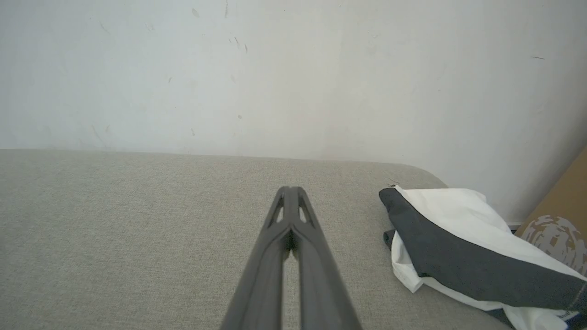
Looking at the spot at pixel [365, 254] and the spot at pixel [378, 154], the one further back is the spot at pixel [378, 154].
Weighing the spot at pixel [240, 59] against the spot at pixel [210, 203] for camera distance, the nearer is the spot at pixel [210, 203].
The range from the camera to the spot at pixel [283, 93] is 20.9 in.
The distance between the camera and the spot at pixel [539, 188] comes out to 26.4 in.
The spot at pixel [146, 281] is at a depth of 8.8 in.
